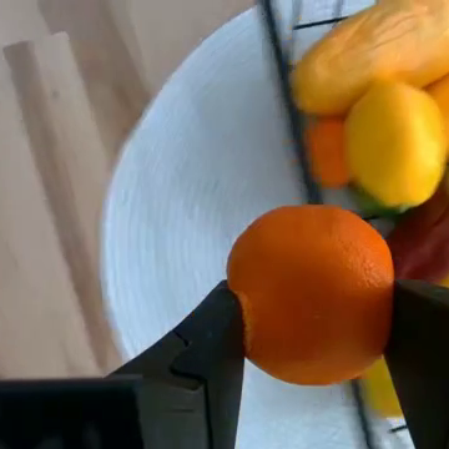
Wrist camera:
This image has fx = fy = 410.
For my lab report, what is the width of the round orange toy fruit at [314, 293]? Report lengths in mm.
It measures about 37 mm.

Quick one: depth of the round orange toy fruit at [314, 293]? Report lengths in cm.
9.4 cm or so.

